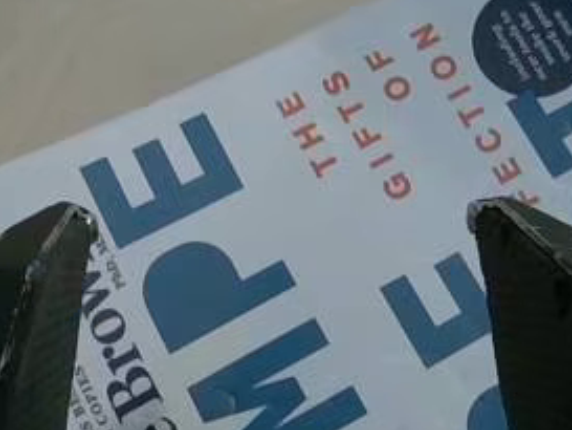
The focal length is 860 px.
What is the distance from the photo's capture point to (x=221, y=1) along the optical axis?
34.1 cm

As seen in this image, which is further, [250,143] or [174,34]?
[174,34]

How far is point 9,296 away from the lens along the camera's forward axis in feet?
0.271

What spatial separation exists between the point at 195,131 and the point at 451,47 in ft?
0.271

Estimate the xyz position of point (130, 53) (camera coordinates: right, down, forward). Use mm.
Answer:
(-61, -64, 329)

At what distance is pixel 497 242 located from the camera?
10.8cm

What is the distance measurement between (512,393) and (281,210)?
15.0 centimetres

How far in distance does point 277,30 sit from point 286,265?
123 millimetres

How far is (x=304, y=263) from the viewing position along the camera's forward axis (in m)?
0.247

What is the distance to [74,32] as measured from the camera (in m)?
0.335

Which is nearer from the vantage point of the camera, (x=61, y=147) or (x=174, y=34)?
(x=61, y=147)

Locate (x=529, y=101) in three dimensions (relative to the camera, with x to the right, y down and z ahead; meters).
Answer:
(0.073, -0.035, 0.260)

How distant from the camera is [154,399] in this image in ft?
0.761

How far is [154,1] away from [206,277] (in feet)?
0.492

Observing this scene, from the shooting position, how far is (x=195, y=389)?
235 millimetres

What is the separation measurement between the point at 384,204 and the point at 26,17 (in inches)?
7.06

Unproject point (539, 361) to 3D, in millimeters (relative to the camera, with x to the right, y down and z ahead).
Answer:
(27, 15, 94)

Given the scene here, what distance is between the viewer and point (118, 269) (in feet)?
0.768

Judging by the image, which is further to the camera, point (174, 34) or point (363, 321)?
point (174, 34)

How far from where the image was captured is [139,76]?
0.323 meters

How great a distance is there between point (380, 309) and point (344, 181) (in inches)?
1.50
